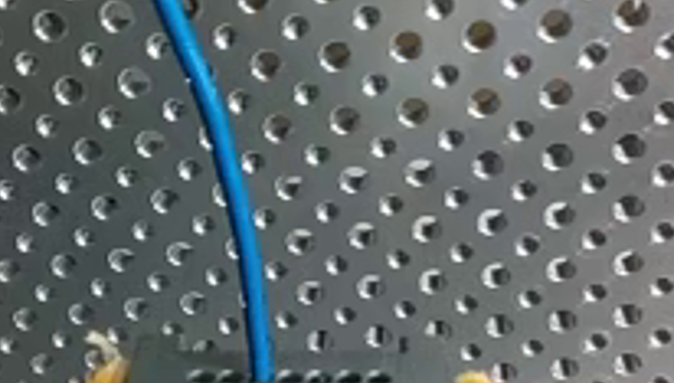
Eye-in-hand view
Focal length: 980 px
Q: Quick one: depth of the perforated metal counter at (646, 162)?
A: approximately 29.8cm
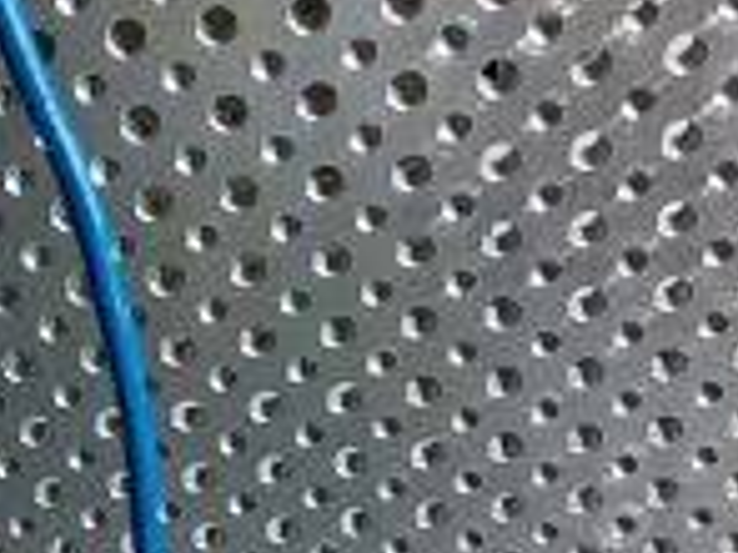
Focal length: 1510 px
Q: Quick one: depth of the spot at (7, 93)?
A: approximately 34.3cm
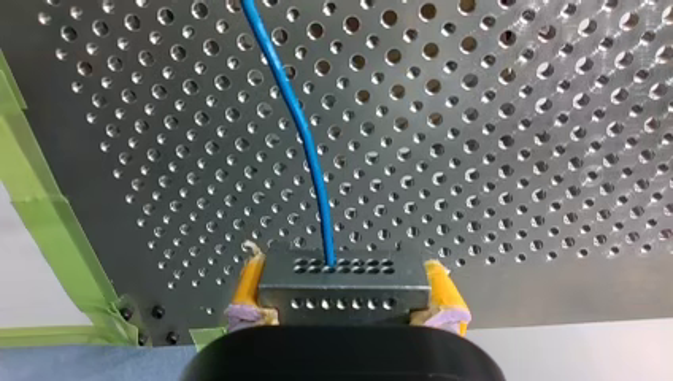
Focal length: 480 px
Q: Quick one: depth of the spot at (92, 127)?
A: approximately 30.5cm
